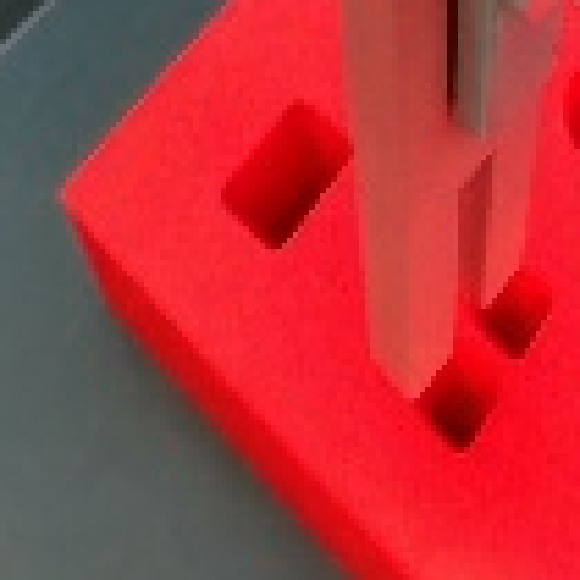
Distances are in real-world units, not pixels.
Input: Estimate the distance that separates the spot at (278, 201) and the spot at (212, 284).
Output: 46 millimeters.
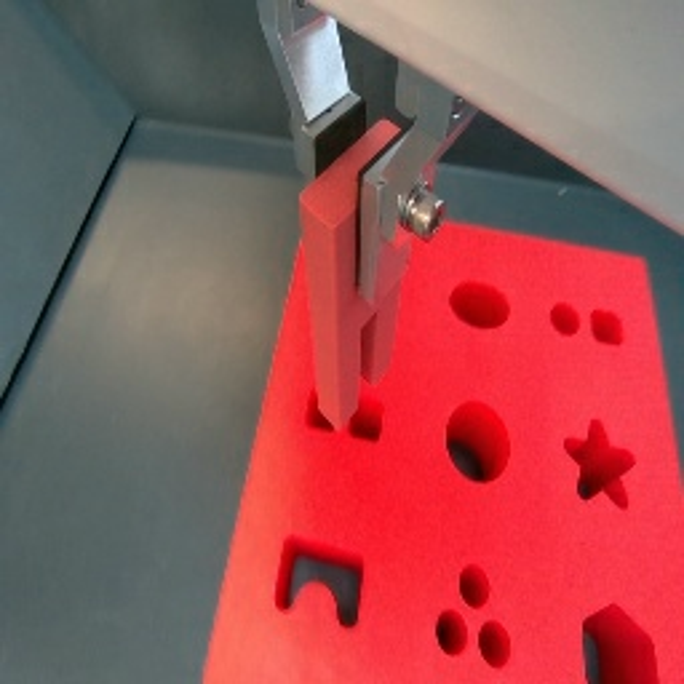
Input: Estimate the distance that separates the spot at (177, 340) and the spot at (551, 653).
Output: 273 millimeters.
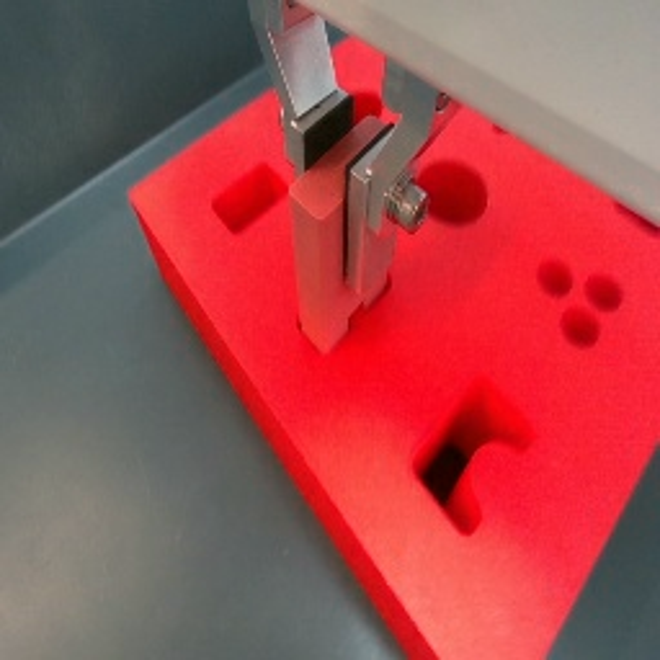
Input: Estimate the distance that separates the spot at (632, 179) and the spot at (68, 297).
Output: 275 millimeters.
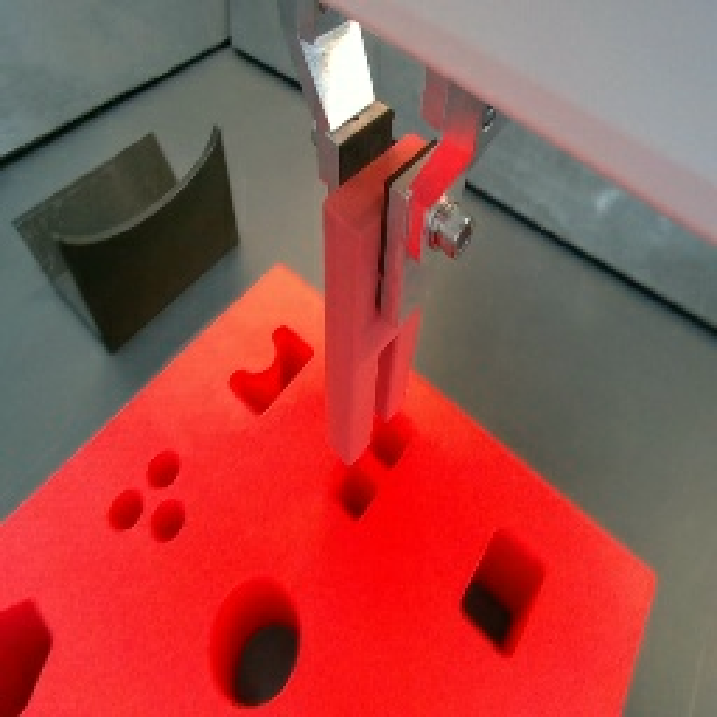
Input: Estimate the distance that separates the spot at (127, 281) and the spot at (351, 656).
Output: 229 millimeters.
